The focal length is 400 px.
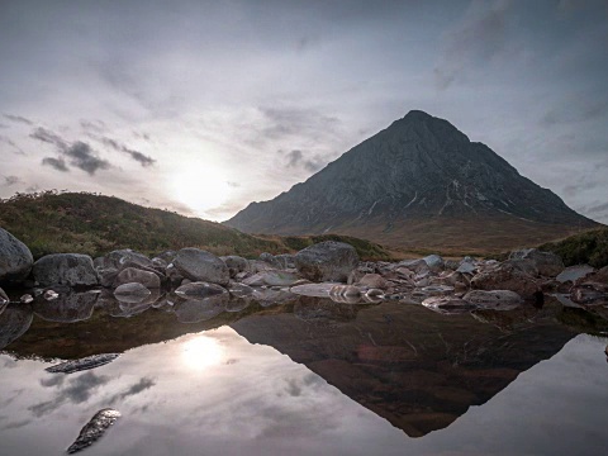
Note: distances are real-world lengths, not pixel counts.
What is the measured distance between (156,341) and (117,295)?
306 inches

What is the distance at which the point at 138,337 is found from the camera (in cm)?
627

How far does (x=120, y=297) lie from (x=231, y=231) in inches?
1300

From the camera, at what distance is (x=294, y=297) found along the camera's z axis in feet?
42.4

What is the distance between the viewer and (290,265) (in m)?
28.6

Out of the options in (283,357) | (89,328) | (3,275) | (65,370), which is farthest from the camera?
(3,275)

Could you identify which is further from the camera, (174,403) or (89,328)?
(89,328)

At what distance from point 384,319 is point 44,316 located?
716 centimetres

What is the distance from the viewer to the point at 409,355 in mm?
5069

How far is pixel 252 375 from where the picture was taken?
426 centimetres

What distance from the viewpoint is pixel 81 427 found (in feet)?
9.12

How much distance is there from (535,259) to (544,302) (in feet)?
26.0

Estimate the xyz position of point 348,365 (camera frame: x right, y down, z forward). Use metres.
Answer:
(0.51, 1.59, 4.65)

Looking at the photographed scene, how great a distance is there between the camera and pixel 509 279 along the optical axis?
1241 centimetres

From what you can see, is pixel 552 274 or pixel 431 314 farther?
pixel 552 274

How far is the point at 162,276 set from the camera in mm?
16321

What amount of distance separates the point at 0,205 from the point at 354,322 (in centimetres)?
2993

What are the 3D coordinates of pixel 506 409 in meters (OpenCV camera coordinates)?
(1.61, 1.46, 3.30)

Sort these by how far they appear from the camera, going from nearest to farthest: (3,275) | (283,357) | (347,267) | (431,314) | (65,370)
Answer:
(65,370) < (283,357) < (431,314) < (3,275) < (347,267)

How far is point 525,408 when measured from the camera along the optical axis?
3362 millimetres

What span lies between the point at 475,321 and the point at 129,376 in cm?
642

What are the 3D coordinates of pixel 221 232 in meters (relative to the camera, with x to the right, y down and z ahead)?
(-9.22, 0.51, 43.63)
